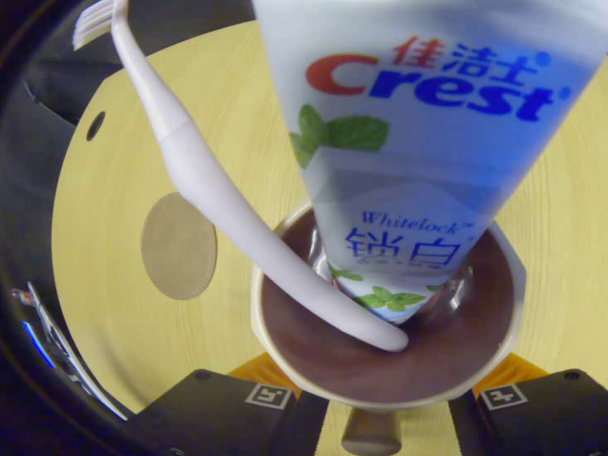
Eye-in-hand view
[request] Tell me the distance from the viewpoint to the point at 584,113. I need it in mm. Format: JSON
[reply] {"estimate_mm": 136}
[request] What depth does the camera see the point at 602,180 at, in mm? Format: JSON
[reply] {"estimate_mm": 128}
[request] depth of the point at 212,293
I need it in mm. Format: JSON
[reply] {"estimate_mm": 204}
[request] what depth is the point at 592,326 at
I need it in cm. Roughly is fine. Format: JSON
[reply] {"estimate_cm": 12}
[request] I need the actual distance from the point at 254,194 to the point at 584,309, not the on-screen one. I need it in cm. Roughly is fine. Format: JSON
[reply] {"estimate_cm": 29}
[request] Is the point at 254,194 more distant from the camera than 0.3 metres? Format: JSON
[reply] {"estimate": false}
